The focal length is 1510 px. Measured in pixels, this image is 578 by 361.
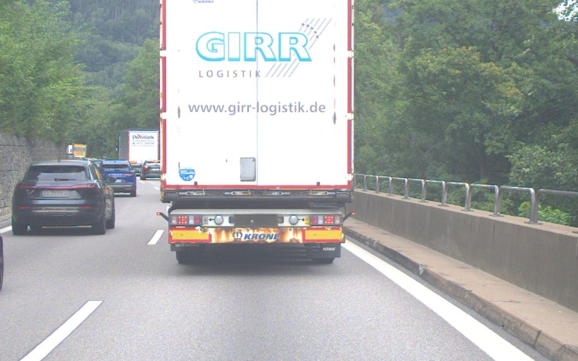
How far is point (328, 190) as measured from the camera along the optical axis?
19.2 meters

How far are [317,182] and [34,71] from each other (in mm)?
31597

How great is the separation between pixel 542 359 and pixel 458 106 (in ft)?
141

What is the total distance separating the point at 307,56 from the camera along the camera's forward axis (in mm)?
19145

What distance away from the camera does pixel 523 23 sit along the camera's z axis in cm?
5554

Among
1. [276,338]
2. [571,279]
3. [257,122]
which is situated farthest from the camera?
[257,122]

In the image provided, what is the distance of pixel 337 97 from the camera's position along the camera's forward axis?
19191 mm

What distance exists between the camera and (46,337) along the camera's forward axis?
1306cm

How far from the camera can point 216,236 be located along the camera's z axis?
19.4 metres

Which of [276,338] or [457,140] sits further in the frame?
[457,140]

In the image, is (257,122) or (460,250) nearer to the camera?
(257,122)

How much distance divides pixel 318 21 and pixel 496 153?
38460 mm

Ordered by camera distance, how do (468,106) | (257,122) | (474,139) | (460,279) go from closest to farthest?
(460,279) → (257,122) → (468,106) → (474,139)

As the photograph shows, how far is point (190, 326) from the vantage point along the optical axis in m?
14.2

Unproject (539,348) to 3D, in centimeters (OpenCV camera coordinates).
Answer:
(205, 137, 1231)

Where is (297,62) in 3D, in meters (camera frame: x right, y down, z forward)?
(0.11, -1.49, 19.17)

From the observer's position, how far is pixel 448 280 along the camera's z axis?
1880 cm

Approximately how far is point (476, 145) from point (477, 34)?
882 cm

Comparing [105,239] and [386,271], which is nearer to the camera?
[386,271]

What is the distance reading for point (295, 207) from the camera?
22.8 m

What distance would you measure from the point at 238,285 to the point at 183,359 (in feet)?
22.8

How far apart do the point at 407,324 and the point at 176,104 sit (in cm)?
585

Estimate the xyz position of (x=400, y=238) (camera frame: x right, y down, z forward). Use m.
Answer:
(2.07, 1.06, 27.94)
